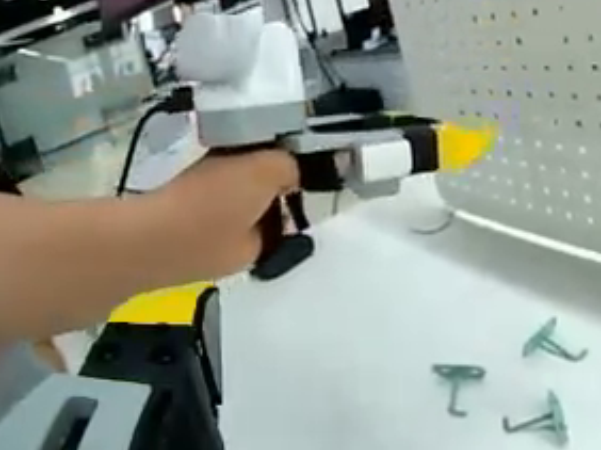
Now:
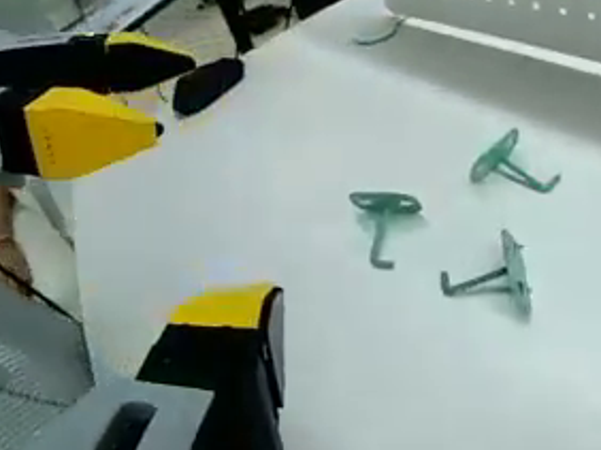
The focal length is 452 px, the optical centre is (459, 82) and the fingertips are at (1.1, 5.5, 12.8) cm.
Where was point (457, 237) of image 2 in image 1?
[513, 393]
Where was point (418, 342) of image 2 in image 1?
out of view
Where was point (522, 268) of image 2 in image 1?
[562, 414]
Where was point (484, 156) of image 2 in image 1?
[532, 338]
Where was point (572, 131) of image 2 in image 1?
[597, 315]
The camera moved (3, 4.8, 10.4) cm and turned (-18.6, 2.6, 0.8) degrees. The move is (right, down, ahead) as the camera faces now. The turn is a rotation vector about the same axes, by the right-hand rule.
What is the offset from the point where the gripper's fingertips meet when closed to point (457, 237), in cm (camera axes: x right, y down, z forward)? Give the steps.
In image 1: (513, 393)
Lens distortion: too large to triangulate
Estimated depth ≈ 24.0 cm
Right of the camera ≈ -0.1 cm
Down from the camera ≈ 8.6 cm
From the fingertips = (right, down, depth) − fingertips = (-0.1, 8.6, 24.0) − (1.1, 5.5, 12.8) = (-1.2, 3.1, 11.2) cm
Would closing now pinch that exact spot? no
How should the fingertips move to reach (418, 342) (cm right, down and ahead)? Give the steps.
In image 1: out of view, so can't triangulate
Estimated depth ≈ 18.8 cm
Right of the camera ≈ -1.9 cm
Down from the camera ≈ 12.3 cm
From the fingertips = (right, down, depth) − fingertips = (-1.9, 12.3, 18.8) − (1.1, 5.5, 12.8) = (-3.0, 6.8, 6.0) cm
Would closing now pinch that exact spot? no
